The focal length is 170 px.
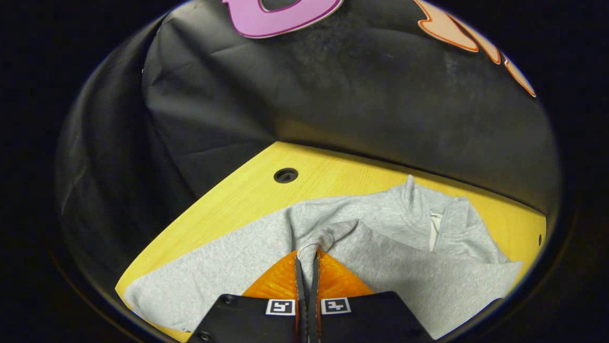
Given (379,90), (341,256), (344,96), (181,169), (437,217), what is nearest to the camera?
(341,256)

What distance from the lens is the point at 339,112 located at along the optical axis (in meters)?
0.304

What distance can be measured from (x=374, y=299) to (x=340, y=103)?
0.323 metres

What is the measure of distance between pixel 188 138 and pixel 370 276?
22.16 inches

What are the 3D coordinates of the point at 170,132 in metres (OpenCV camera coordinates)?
(-0.423, -0.149, 0.395)

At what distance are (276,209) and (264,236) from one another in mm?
75

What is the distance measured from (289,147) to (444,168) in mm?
393

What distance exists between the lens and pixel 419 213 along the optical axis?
0.217 m

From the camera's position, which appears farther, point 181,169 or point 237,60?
point 181,169

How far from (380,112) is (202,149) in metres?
0.485

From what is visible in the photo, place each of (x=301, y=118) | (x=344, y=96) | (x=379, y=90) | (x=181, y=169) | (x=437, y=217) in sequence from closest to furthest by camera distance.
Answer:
(x=437, y=217) → (x=379, y=90) → (x=344, y=96) → (x=301, y=118) → (x=181, y=169)

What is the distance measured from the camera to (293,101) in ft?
1.058

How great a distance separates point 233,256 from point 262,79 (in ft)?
1.205

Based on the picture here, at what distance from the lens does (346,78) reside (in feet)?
0.824

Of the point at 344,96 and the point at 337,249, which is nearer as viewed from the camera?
the point at 337,249

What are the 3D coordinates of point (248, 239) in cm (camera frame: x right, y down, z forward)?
(-8.1, 11.0, 21.6)

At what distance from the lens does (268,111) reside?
0.364 metres

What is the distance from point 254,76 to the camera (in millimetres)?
295

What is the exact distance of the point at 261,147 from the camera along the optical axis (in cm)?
45.0

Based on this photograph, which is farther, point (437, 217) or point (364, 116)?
point (364, 116)

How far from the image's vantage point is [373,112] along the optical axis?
0.898ft

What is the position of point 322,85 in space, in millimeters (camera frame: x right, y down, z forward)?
(32, -183, 278)

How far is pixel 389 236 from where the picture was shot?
0.200 m
